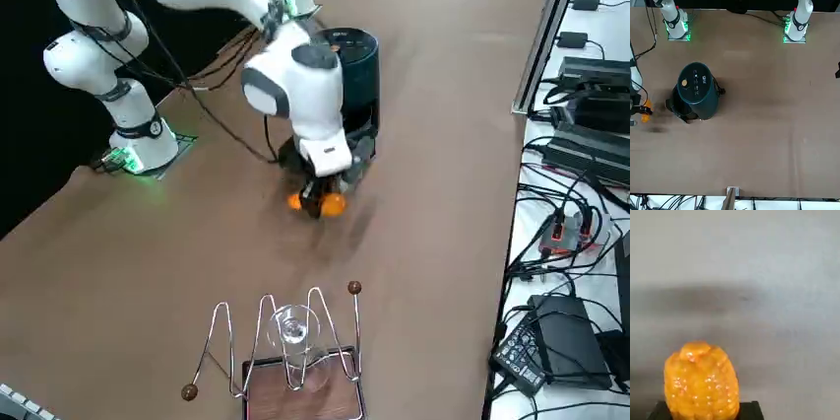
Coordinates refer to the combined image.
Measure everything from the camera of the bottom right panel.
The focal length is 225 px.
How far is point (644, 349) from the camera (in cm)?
25.6
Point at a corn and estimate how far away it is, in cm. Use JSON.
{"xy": [703, 396], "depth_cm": 11.3}
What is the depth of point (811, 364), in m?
0.25
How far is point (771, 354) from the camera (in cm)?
24.7
